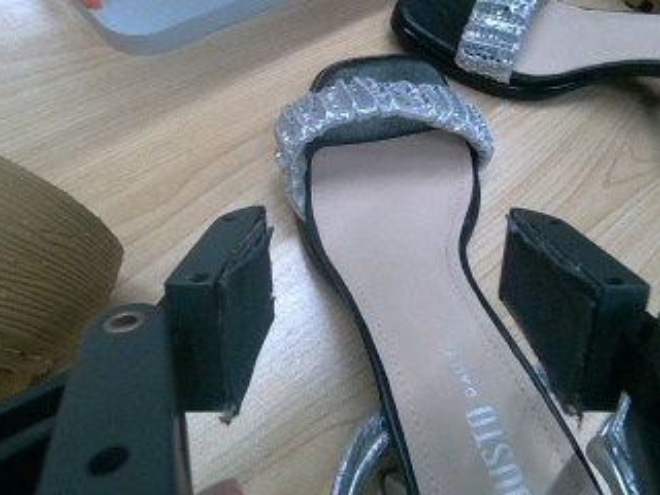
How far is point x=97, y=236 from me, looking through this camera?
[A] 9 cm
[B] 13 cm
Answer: [B] 13 cm
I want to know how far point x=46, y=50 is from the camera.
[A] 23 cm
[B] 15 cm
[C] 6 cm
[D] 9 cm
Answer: [A] 23 cm
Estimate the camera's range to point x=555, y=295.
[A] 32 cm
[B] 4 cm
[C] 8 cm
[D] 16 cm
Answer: [C] 8 cm
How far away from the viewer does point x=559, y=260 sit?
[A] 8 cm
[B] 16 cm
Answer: [A] 8 cm
